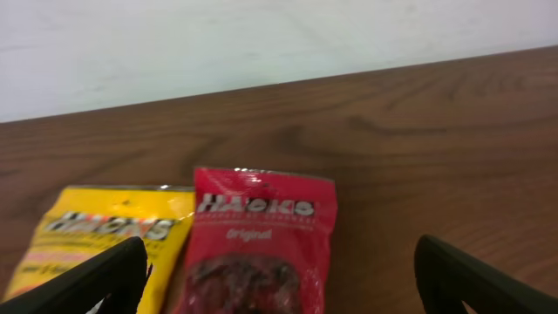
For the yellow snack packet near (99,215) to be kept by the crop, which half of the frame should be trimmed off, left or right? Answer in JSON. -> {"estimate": "right"}
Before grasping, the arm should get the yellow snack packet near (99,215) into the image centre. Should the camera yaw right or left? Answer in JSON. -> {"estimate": "left"}
